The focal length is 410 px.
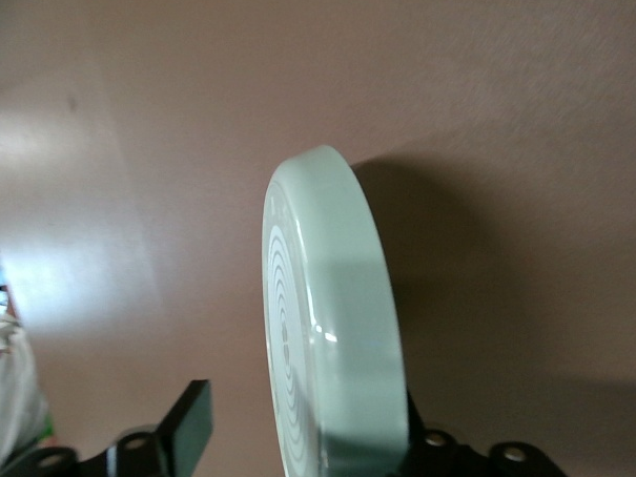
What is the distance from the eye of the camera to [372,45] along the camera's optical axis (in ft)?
0.67

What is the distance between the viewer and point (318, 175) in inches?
5.53

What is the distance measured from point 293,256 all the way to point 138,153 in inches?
12.77

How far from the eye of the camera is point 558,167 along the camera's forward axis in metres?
0.16

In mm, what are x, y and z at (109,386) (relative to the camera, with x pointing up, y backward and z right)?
(-220, -601, -309)

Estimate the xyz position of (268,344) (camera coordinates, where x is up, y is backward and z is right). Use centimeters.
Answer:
(-6.4, -24.7, -3.0)

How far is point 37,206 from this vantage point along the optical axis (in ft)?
2.20

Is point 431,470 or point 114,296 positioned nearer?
point 431,470

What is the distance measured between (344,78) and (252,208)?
0.382 feet

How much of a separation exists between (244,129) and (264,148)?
24 mm

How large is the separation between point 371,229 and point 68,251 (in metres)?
0.62

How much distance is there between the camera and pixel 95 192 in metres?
0.49

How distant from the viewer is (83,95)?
45.8 cm

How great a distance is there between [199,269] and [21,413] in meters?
1.23

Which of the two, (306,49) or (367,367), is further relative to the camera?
(306,49)

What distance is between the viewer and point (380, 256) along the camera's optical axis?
0.402ft

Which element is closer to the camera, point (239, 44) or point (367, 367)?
point (367, 367)

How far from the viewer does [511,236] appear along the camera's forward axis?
0.576 ft

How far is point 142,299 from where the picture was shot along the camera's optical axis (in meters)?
0.46

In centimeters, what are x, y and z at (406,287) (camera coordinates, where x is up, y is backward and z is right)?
(-2.6, -21.8, 4.7)

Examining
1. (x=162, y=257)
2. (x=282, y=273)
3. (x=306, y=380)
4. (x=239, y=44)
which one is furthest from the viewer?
(x=162, y=257)

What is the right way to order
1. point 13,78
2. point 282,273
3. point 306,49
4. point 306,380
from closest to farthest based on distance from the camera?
point 306,380, point 282,273, point 306,49, point 13,78

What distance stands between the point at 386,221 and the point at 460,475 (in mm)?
137
